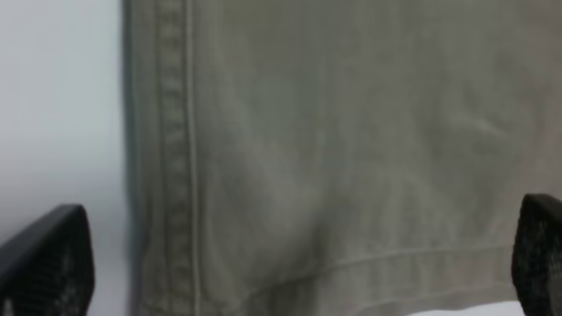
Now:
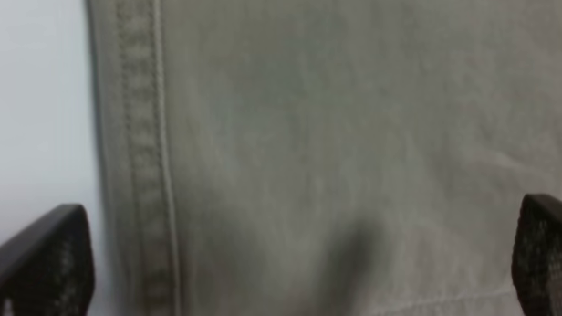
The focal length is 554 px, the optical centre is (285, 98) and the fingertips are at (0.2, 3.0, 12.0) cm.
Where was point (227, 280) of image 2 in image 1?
[236, 218]
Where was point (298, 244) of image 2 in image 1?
[301, 191]
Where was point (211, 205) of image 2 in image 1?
[227, 150]
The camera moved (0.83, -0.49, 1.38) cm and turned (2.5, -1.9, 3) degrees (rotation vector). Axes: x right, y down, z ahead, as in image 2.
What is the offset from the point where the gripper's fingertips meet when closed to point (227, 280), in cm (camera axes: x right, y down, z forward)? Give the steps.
Match in image 1: (236, 218)
Lens distortion: small
Without the rotation = (236, 218) rotated by (-2.5, 1.9, -3) degrees = (261, 245)
Shift in y = 245 - 280 = -35 px
Pixels from centre = 245 - 98 = 147 px
Depth = (focal length * move down - pixels from centre * move ahead) / shift = (554 * (-0.49) - 147 * 1.38) / (-35) = (-271.46 - 202.86) / (-35) = -474.32 / (-35) = 13.6 cm
Right of the camera = (x - centre x) * depth / focal length = (227 - 285) * 13.6 / 554 = -1.4 cm
Down from the camera = (y - centre y) * depth / focal length = (280 - 98) * 13.6 / 554 = 4.5 cm
Offset = (right, down, depth) - fingertips = (-1.4, 4.5, 13.6) - (0.2, 3.0, 12.0) = (-1.6, 1.5, 1.6) cm
Would closing now pinch that exact spot? no
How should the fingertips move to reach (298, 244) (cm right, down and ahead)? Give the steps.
Match in image 1: (301, 191)
Lens distortion: small
Without the rotation = (301, 191) rotated by (-2.5, 1.9, -3) degrees = (325, 215)
Shift in y = 215 - 244 = -29 px
Pixels from centre = 215 - 98 = 117 px
Depth = (focal length * move down - pixels from centre * move ahead) / shift = (554 * (-0.49) - 117 * 1.38) / (-29) = (-271.46 - 161.46) / (-29) = -432.92 / (-29) = 14.9 cm
Right of the camera = (x - centre x) * depth / focal length = (298 - 285) * 14.9 / 554 = 0.3 cm
Down from the camera = (y - centre y) * depth / focal length = (244 - 98) * 14.9 / 554 = 3.9 cm
Offset = (right, down, depth) - fingertips = (0.3, 3.9, 14.9) - (0.2, 3.0, 12.0) = (0.1, 0.9, 2.9) cm
Would closing now pinch that exact spot? no
